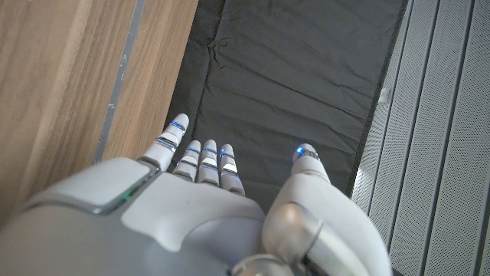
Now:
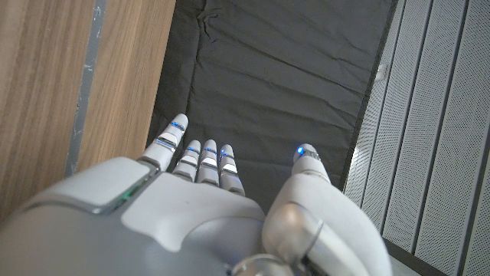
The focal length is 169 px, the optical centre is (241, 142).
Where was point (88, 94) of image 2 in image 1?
[109, 127]
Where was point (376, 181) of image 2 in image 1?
[380, 204]
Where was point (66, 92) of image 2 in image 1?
[92, 128]
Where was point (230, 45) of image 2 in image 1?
[237, 71]
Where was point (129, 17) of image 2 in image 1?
[148, 56]
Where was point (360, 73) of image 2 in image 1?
[363, 100]
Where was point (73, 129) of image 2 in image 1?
[94, 160]
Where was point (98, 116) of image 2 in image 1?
[115, 145]
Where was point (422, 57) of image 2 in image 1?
[424, 84]
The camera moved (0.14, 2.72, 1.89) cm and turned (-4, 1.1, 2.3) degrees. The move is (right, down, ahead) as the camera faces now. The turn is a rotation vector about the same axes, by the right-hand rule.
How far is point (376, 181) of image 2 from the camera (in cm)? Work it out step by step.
Same point in image 1: (380, 204)
Lens distortion: small, but non-square pixels can throw off triangulation
Estimated depth ≈ 132.6 cm
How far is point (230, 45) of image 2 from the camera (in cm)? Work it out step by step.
Same point in image 1: (237, 71)
Lens distortion: small, but non-square pixels can throw off triangulation
Estimated depth ≈ 58.4 cm
